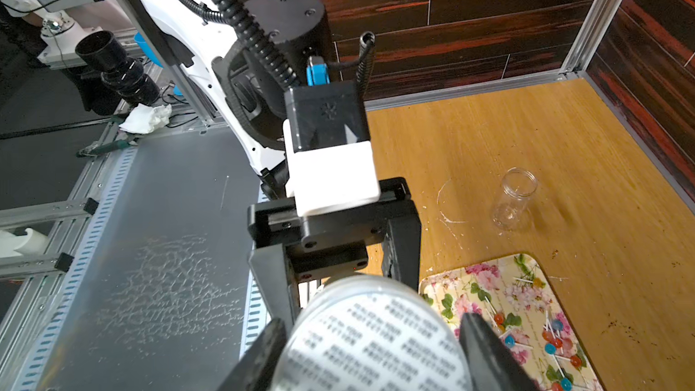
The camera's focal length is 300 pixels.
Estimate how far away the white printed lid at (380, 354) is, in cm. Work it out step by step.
Actual span ~ 4.6 cm
Edges: (281, 354), (463, 354)
Apparent span = 463 - 281 = 182 px
Depth = focal length * actual span / apparent span = 300 * 4.6 / 182 = 7.6 cm
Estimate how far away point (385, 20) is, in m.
0.705
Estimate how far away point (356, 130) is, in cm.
12.0
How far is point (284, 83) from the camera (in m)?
0.143
